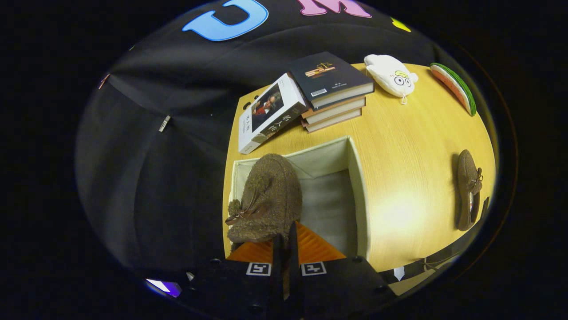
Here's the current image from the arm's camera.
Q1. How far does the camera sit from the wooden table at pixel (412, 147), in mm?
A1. It's roughly 263 mm from the lens.

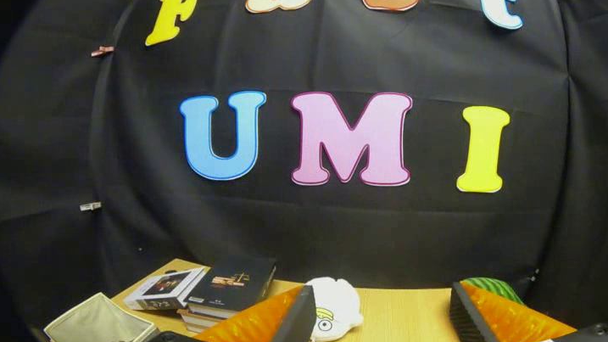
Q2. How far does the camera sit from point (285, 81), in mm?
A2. It's roughly 841 mm from the lens.

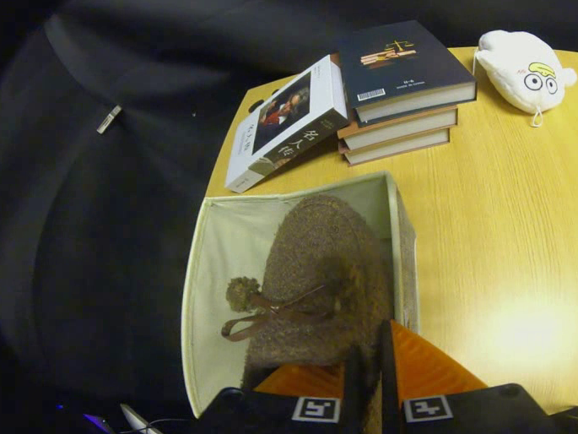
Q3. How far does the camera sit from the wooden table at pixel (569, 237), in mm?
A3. It's roughly 212 mm from the lens.

